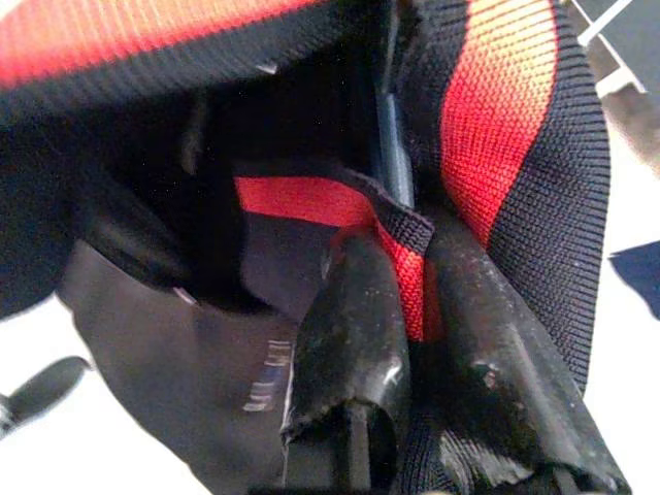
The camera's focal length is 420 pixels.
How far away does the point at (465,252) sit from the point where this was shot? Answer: around 6.7 cm
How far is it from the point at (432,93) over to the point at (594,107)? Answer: around 2.9 cm
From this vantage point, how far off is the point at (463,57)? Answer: around 6.6 cm
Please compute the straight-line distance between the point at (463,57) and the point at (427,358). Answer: around 4.8 cm
